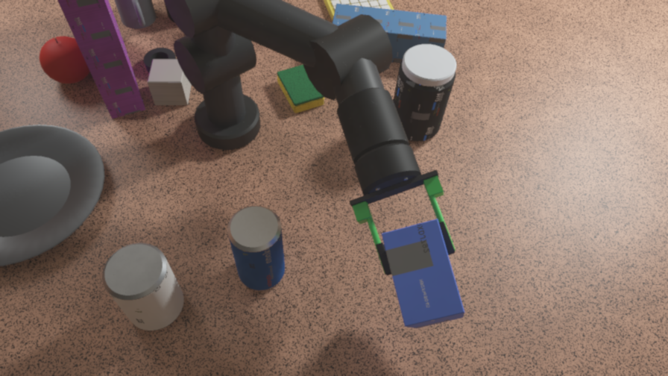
Along the camera's viewing axis, the block at pixel (168, 83) is eighty-six centimetres out.
Looking through the camera, the jar at pixel (423, 89) is about seventy-eight centimetres away.
Between the box at pixel (423, 275) and the mug at pixel (136, 13), the greater distance from the camera belongs to the mug.
The z-distance from the camera to point (405, 322) is fifty centimetres.
In this image, the depth of point (310, 110) is roughly ninety-two centimetres.
Point (42, 121) sits eighty-eight centimetres from the camera.
